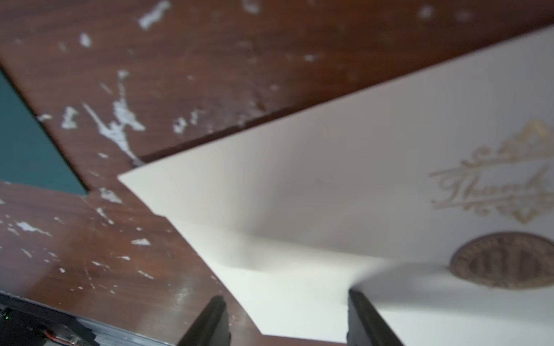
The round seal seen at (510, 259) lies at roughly 7 centimeters from the camera.
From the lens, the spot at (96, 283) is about 18 centimeters away.
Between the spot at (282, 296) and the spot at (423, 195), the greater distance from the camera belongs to the spot at (282, 296).
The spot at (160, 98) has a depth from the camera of 7 centimeters.
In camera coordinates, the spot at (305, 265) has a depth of 10 centimeters.
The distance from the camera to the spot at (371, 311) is 8 centimeters.
